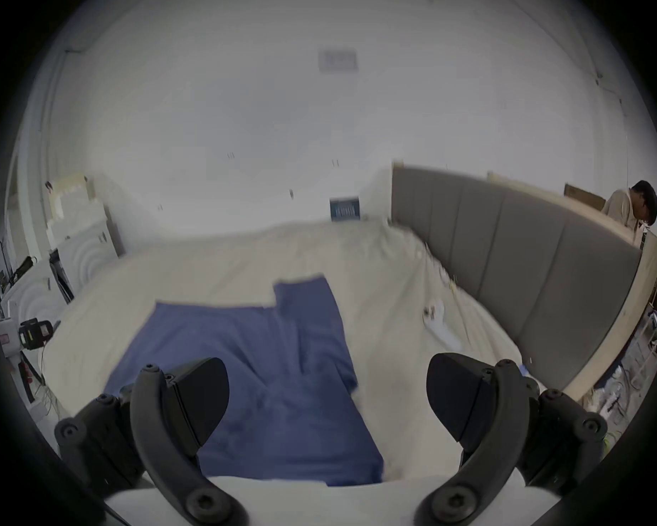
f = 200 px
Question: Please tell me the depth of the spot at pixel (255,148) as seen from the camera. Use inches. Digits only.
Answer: 39.4

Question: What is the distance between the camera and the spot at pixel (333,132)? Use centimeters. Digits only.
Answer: 99.0

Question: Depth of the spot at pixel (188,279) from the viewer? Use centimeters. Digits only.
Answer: 68.0

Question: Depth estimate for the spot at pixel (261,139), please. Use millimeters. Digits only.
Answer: 977

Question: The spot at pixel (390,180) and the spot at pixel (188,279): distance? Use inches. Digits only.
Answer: 46.6

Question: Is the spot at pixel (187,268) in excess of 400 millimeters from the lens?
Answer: yes

